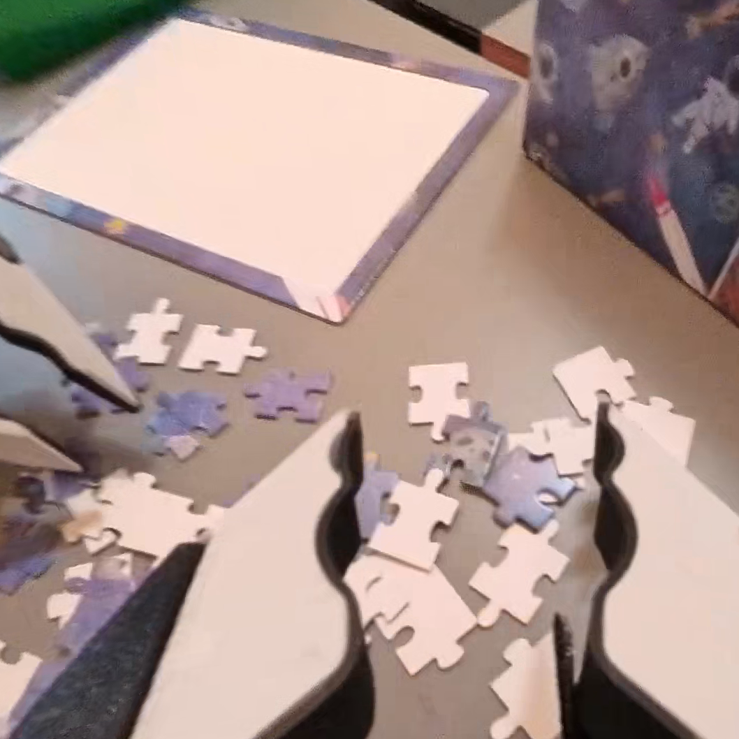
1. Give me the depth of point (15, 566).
That's 0.263 metres.
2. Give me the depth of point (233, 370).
That's 0.300 metres.
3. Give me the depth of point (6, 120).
That's 0.485 metres.
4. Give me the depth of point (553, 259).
That's 0.297 metres.
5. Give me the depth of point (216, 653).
That's 0.072 metres.
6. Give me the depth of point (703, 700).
That's 0.054 metres.
